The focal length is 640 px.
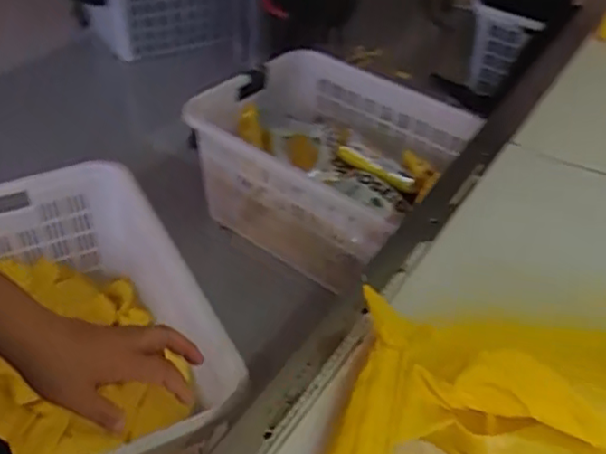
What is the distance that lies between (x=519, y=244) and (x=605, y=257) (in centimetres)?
14.7

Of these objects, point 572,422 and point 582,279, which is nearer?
point 572,422

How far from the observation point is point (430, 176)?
1832 millimetres

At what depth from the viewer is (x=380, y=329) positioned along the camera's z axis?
23.92 inches

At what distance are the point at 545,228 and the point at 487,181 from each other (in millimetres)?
135

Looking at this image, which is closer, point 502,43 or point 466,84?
point 502,43

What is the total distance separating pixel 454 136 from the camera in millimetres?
1877

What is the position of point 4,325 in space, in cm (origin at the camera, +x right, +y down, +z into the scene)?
(-22.2, 7.3, 47.7)

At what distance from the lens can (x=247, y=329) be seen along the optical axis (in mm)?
2062

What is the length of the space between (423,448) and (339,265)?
1.187 metres

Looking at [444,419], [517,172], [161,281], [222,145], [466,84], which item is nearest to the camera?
[444,419]

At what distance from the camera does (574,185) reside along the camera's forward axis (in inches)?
40.05

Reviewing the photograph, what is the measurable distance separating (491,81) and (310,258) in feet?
3.756

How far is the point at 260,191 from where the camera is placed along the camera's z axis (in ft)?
5.749

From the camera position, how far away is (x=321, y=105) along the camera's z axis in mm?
2011

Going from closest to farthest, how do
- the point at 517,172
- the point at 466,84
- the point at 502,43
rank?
1. the point at 517,172
2. the point at 502,43
3. the point at 466,84

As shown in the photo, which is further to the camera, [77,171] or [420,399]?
[77,171]

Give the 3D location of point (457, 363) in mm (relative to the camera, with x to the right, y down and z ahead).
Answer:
(139, 123, 579)

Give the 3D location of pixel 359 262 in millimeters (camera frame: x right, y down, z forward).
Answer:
(147, 93, 1667)

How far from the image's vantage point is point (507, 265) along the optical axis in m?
1.195

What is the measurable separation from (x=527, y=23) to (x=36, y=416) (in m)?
1.959

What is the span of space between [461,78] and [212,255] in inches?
48.12

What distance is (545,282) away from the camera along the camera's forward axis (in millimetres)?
1198
